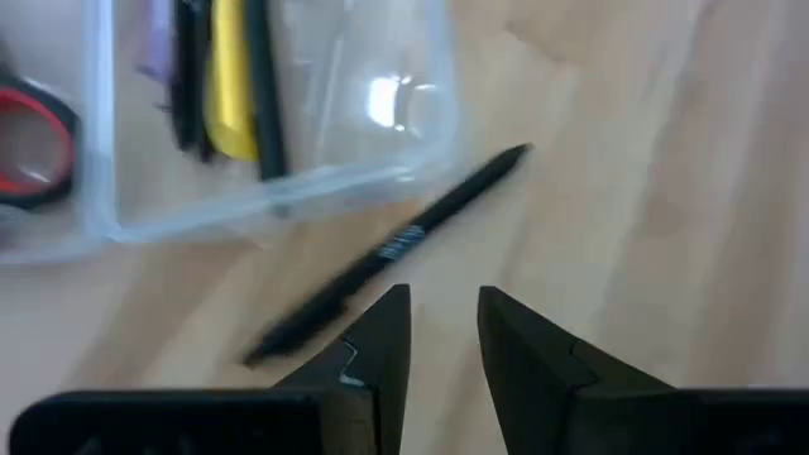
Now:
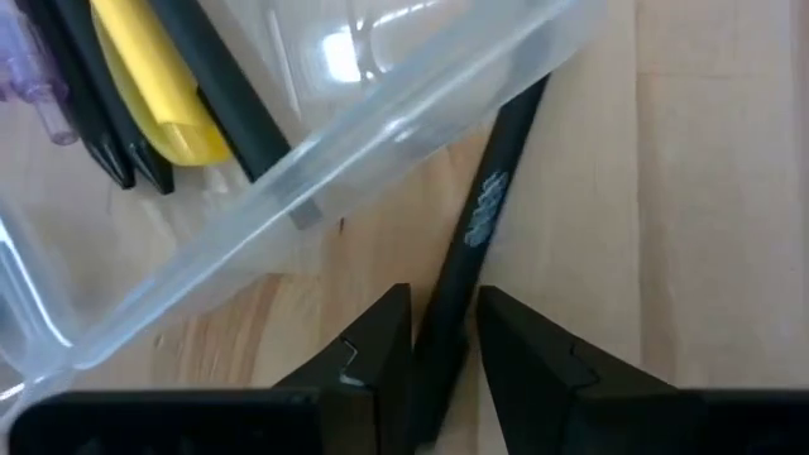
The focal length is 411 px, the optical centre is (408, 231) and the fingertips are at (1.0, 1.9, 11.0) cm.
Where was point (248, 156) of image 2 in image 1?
[266, 163]
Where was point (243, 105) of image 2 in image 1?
[276, 138]
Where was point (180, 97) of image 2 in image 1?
[239, 115]
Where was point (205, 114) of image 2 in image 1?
[250, 130]
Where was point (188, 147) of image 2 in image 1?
[232, 144]
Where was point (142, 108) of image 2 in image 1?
[215, 109]
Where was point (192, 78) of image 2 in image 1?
[252, 107]
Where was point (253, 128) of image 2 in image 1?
[275, 153]
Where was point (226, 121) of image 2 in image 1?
[262, 139]
